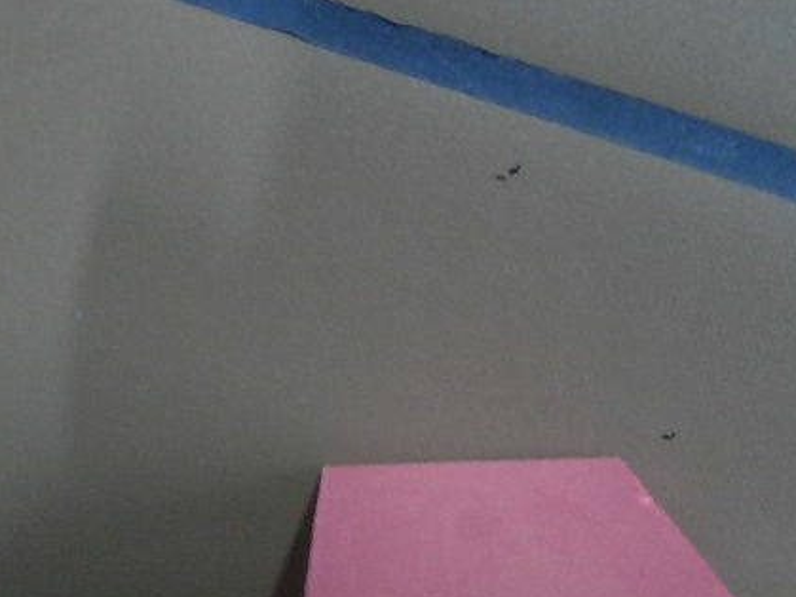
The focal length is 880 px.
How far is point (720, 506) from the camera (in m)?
0.185
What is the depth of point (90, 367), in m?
0.181
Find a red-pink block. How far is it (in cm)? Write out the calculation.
Position in the image: (527, 561)
Endpoints: (310, 561), (703, 561)
Size in pixels = 703 - 310 = 393 px
True size: about 6.1 cm
Depth = focal length * true size / size in pixels = 880 * 6.1 / 393 = 13.7 cm
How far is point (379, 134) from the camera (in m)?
0.180
